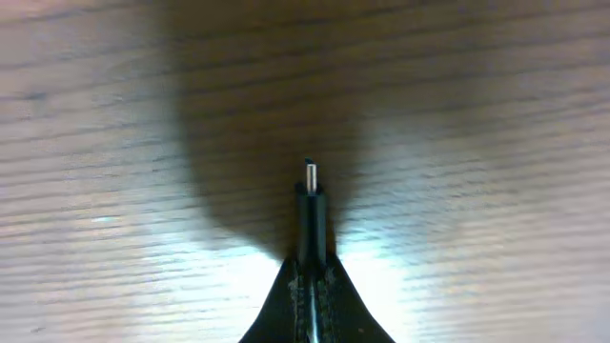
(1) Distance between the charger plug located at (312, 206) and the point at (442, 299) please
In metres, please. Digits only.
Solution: 0.059
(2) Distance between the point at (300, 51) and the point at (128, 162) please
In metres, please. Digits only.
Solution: 0.052
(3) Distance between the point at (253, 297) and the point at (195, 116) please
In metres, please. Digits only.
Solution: 0.062
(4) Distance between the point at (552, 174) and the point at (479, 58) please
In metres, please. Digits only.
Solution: 0.040
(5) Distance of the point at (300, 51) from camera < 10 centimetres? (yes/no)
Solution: yes
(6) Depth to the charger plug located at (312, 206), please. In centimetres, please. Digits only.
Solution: 8.3
